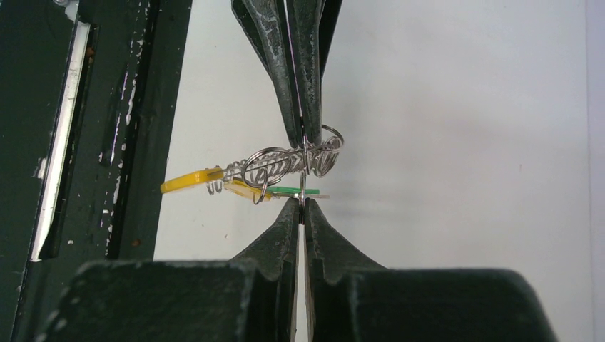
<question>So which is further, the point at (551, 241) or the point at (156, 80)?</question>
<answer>The point at (551, 241) lies farther out.</answer>
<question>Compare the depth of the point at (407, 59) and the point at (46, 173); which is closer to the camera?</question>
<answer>The point at (46, 173), I think.</answer>
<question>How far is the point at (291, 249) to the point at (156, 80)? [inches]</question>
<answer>12.1 inches</answer>
